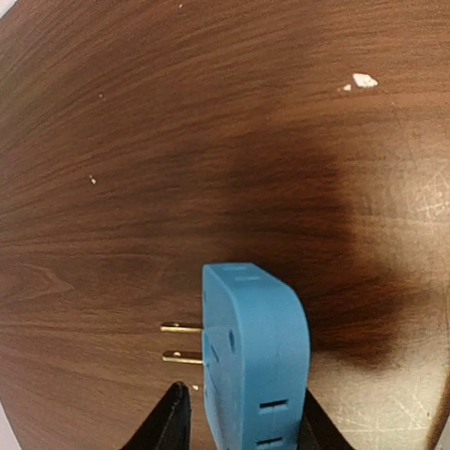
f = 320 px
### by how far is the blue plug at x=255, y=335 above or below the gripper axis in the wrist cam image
up 3.9 centimeters

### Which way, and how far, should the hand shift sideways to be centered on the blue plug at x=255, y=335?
right 0.4 centimeters

